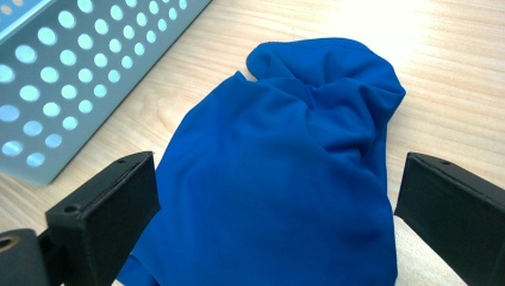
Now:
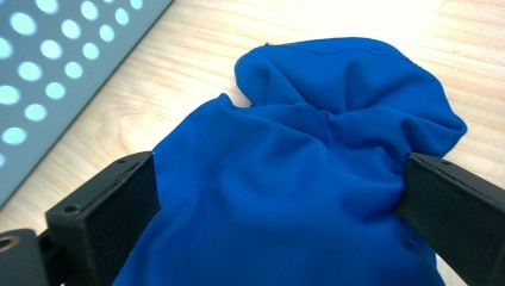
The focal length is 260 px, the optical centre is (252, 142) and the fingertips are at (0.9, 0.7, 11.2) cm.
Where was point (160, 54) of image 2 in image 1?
[188, 53]
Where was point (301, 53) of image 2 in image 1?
[295, 47]
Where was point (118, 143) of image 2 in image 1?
[156, 116]
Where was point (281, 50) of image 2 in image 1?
[280, 45]
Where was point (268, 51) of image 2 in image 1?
[271, 46]
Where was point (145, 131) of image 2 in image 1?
[177, 108]
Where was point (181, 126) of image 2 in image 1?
[206, 97]
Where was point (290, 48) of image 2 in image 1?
[287, 44]
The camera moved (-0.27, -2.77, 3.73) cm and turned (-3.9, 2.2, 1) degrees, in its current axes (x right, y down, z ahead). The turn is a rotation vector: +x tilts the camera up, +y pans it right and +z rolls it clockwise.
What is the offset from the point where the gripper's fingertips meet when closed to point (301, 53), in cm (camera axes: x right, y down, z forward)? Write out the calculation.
Match in image 1: (295, 47)
Lens distortion: small
Corrected for the turn = (295, 47) rotated by (3.9, -2.2, -1) degrees = (284, 26)
Parallax in y = 26 − 53 = -27 px
Pixels from centre = 26 − 142 = -116 px
Depth = (focal length × move down − pixels from centre × move ahead) ÷ parallax = (260 × (-2.77) − (-116) × 3.73) ÷ (-27) = (-720.2 − (-432.68)) ÷ (-27) = -287.52 ÷ (-27) = 10.6 cm
Right of the camera = (x − centre x) × depth ÷ focal length = (301 − 252) × 10.6 ÷ 260 = 2.0 cm
Down from the camera = (y − centre y) × depth ÷ focal length = (53 − 142) × 10.6 ÷ 260 = -3.6 cm
Offset = (right, down, depth) − fingertips = (2.0, -3.6, 10.6) − (0.9, 0.7, 11.2) = (1.1, -4.3, -0.6) cm
Would the fingertips close on that exact spot? no
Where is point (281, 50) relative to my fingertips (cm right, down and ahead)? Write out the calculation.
Match in image 1: (280, 45)
Lens distortion: small
Corrected for the turn = (280, 45) rotated by (3.9, -2.2, -1) degrees = (269, 24)
Parallax in y = 24 − 50 = -26 px
Pixels from centre = 24 − 142 = -118 px
Depth = (focal length × move down − pixels from centre × move ahead) ÷ parallax = (260 × (-2.77) − (-118) × 3.73) ÷ (-26) = (-720.2 − (-440.14)) ÷ (-26) = -280.06 ÷ (-26) = 10.8 cm
Right of the camera = (x − centre x) × depth ÷ focal length = (281 − 252) × 10.8 ÷ 260 = 1.2 cm
Down from the camera = (y − centre y) × depth ÷ focal length = (50 − 142) × 10.8 ÷ 260 = -3.8 cm
Offset = (right, down, depth) − fingertips = (1.2, -3.8, 10.8) − (0.9, 0.7, 11.2) = (0.3, -4.5, -0.4) cm
Would the fingertips close on that exact spot? no
